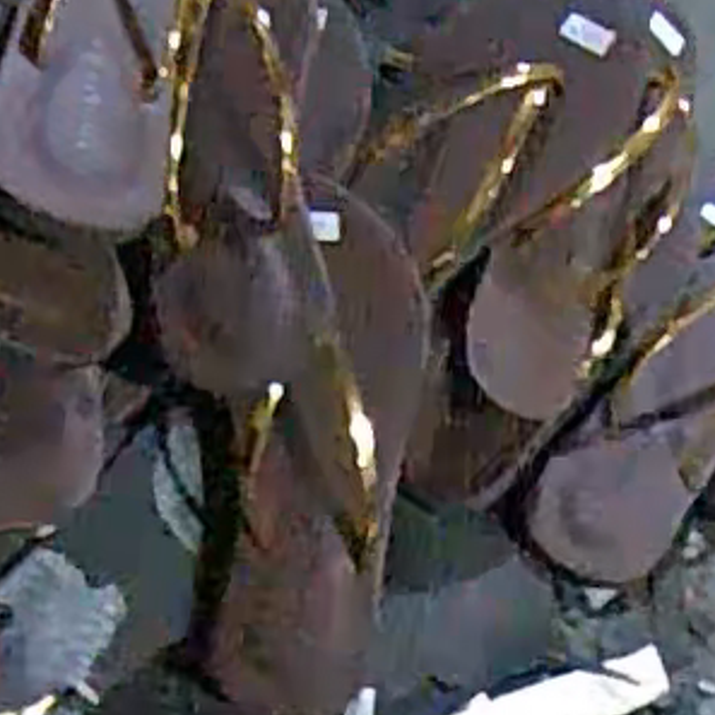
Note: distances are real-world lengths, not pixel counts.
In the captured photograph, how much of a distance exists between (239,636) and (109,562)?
64mm

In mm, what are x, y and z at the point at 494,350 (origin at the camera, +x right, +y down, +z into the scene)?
(65, -3, 650)

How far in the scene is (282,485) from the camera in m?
0.604

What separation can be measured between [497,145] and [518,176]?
0.020 meters

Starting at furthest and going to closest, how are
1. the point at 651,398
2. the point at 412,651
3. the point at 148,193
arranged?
the point at 651,398 → the point at 412,651 → the point at 148,193

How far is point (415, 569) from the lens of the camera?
62.2cm

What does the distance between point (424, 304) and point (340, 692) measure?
17.6 cm

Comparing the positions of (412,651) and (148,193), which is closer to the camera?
(148,193)

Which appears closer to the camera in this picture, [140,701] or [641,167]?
[140,701]

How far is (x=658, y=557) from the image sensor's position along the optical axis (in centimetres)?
65.9

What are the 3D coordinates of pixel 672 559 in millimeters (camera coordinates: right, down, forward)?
(153, 99, 659)

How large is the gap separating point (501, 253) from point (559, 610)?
6.66 inches

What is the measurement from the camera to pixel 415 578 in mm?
620

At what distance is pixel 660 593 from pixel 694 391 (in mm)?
104

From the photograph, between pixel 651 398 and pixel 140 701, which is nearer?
pixel 140 701

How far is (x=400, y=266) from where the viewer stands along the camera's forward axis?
62.2 centimetres

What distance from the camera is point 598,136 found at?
0.639 meters

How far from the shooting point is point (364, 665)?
606mm

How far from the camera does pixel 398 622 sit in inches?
24.17

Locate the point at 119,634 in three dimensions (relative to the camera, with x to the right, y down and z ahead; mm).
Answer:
(-100, 117, 601)

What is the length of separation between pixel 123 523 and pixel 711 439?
0.947 ft

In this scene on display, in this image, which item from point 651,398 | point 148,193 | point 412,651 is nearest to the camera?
point 148,193

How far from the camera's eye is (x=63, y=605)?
0.597m
